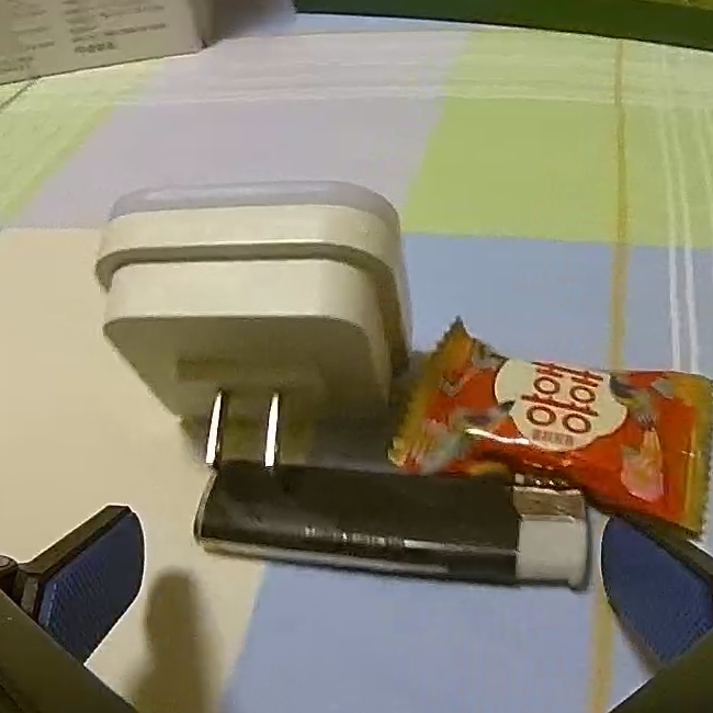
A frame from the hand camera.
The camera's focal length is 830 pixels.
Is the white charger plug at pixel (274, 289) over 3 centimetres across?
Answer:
yes
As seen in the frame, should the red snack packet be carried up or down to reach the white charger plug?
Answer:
up
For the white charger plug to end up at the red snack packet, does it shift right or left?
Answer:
right
